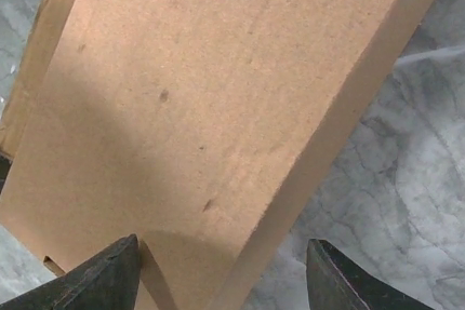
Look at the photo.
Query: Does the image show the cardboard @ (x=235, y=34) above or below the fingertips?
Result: above
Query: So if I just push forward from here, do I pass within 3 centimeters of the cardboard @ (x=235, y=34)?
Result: no
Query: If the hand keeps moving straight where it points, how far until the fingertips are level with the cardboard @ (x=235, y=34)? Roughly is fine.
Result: roughly 3 centimeters
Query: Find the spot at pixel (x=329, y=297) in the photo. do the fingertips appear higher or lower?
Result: higher
